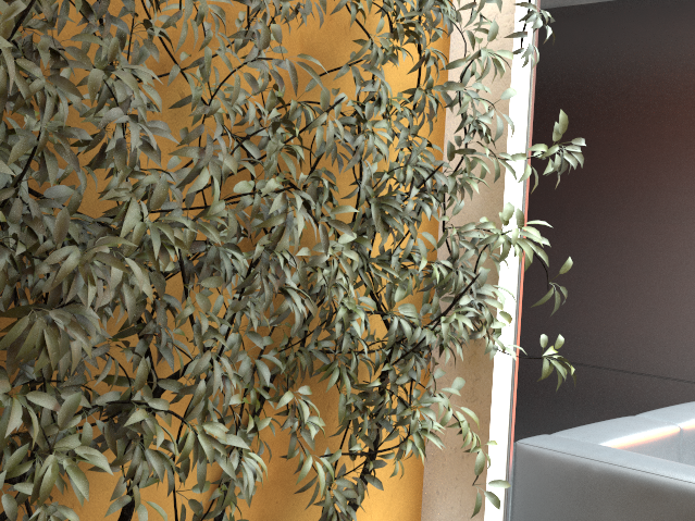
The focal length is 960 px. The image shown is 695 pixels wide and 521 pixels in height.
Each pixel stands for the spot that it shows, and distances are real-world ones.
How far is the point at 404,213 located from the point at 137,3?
91cm

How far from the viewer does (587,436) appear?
385cm

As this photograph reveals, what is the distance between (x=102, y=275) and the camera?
1.71 m

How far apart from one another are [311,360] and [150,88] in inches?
40.7

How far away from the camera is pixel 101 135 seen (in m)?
2.03

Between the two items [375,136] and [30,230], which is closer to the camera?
[30,230]

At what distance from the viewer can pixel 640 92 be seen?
626 centimetres

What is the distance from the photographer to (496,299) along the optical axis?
3.22m

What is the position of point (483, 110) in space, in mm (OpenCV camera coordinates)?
(454, -504, 3256)

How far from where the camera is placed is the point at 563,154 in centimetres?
307

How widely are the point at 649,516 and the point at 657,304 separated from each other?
9.96 feet

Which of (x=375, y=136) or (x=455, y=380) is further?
(x=455, y=380)

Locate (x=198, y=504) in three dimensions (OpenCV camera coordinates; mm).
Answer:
(-364, 593, 2363)

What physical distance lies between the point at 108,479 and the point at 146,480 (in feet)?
1.10

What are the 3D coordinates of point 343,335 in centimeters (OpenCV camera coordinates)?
(-1, 21, 272)

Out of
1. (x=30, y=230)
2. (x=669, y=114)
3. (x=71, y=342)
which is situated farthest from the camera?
(x=669, y=114)

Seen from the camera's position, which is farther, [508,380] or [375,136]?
[508,380]

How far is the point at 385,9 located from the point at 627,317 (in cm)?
404

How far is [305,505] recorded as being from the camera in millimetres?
2942

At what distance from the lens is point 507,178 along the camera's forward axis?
3.21 metres

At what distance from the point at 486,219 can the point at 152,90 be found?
1.35 meters

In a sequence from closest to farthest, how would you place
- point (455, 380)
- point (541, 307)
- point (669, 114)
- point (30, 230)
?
point (30, 230)
point (455, 380)
point (669, 114)
point (541, 307)

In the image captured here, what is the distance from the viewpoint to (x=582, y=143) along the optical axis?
122 inches
